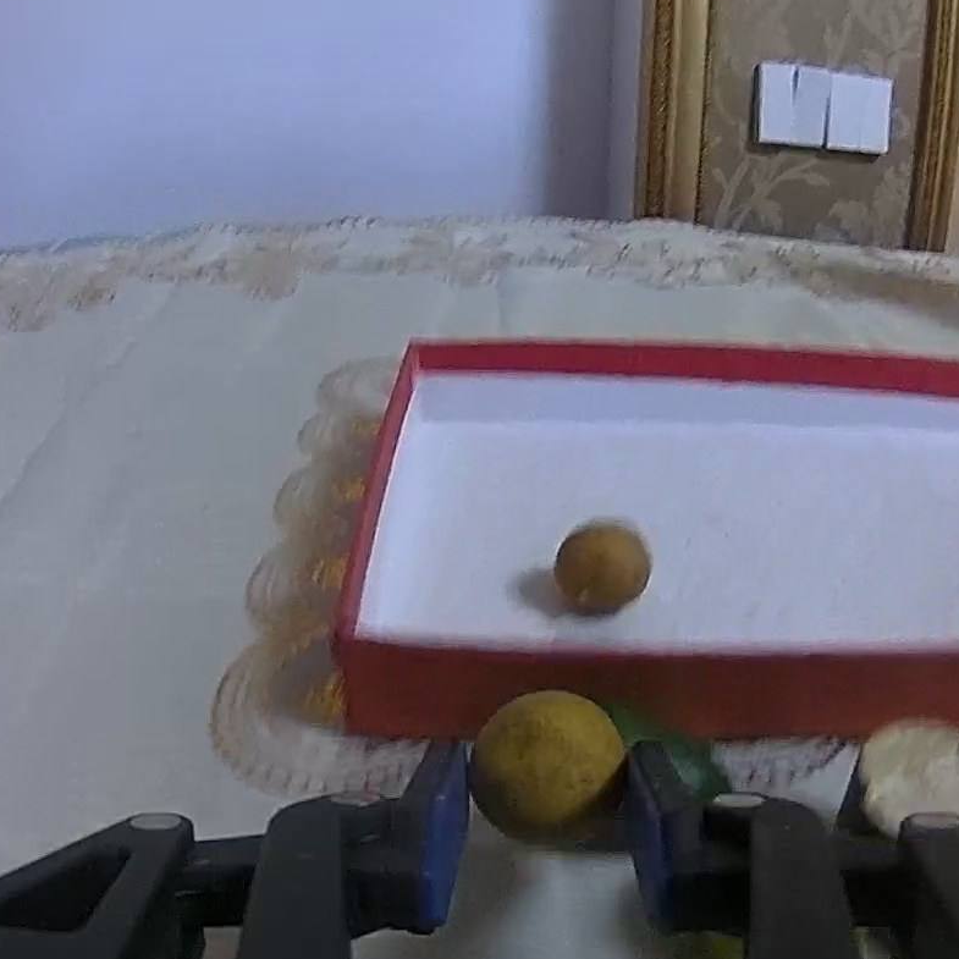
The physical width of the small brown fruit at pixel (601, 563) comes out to 27 mm.
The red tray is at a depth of 206 mm.
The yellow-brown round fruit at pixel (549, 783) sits 145 mm from the camera.
